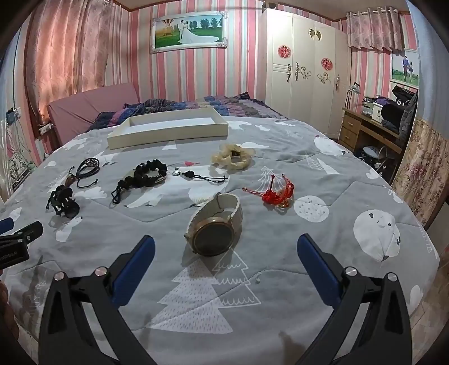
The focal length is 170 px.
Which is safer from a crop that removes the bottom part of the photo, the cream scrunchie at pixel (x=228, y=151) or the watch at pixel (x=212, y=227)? the cream scrunchie
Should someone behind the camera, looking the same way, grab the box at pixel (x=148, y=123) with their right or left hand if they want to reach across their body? right
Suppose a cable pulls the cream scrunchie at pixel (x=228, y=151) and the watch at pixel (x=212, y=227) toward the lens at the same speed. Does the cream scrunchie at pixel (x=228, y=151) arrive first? no
